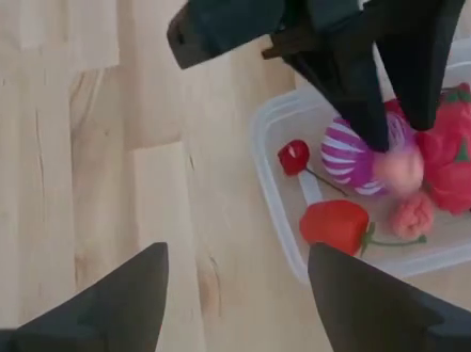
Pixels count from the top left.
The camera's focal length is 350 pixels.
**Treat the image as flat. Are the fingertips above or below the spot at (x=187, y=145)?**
below

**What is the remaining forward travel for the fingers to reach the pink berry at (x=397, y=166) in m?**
~0.096 m

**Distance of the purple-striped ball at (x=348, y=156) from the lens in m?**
~0.213 m

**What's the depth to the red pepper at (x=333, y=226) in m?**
~0.216 m

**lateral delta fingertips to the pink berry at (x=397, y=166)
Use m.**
right: 0.097 m

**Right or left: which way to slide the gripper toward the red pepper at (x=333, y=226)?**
right

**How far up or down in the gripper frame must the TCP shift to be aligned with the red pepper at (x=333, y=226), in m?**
down: 0.039 m

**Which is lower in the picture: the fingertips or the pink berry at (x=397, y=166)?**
the fingertips

